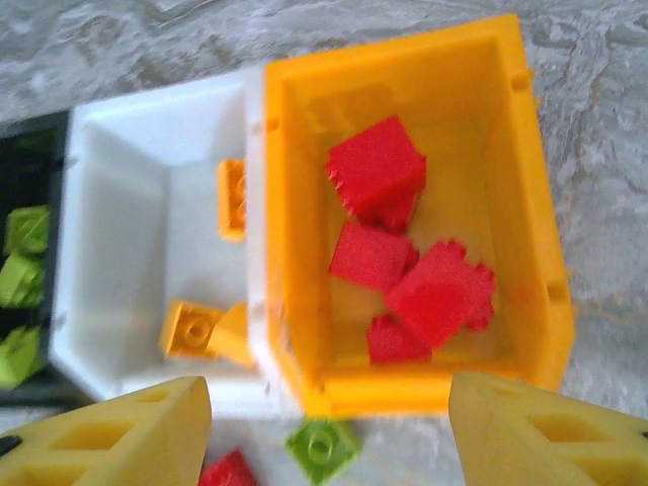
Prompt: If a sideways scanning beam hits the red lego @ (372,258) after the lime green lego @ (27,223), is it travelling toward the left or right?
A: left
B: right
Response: B

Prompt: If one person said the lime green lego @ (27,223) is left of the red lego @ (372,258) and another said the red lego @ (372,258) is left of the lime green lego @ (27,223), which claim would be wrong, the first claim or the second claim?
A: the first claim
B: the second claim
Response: B

